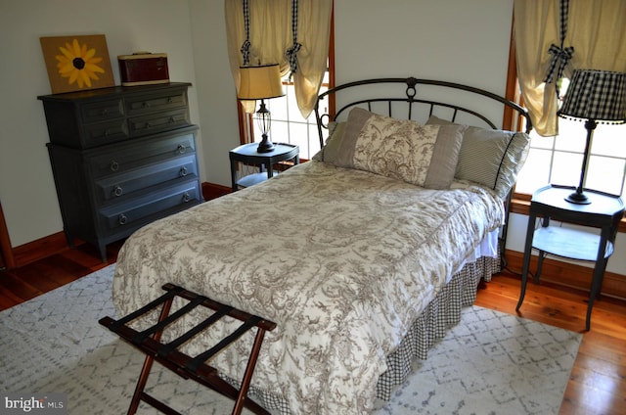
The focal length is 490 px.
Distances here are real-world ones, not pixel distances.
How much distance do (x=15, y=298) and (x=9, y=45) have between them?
5.47ft

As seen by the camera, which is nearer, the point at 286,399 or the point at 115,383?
the point at 286,399

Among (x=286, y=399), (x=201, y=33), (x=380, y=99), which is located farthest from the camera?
(x=201, y=33)

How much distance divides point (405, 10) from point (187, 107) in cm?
189

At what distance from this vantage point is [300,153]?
430 centimetres

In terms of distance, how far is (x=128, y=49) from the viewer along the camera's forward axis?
157 inches

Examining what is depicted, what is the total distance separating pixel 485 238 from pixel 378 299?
127 cm

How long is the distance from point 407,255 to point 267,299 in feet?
2.11

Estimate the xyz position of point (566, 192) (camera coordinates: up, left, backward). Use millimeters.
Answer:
(87, -1457, -2830)

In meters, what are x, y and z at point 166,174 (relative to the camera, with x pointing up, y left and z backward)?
(0.26, 1.16, -3.92)

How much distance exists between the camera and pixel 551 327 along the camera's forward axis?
2.72 metres

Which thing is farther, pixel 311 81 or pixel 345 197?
pixel 311 81

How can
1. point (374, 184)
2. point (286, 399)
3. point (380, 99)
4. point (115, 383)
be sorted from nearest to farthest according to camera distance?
point (286, 399) < point (115, 383) < point (374, 184) < point (380, 99)

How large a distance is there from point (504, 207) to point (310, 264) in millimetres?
1723

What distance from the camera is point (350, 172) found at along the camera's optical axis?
3154 millimetres

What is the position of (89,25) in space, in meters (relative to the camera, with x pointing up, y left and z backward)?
(1.37, 1.69, -3.72)

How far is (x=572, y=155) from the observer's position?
3088 millimetres

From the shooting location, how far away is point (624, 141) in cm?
288

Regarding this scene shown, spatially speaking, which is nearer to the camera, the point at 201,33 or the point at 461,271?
the point at 461,271

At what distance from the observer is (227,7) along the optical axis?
4066 mm

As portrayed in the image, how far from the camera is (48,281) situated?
3338mm

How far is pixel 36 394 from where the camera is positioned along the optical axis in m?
2.32

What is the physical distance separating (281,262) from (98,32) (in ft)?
9.21
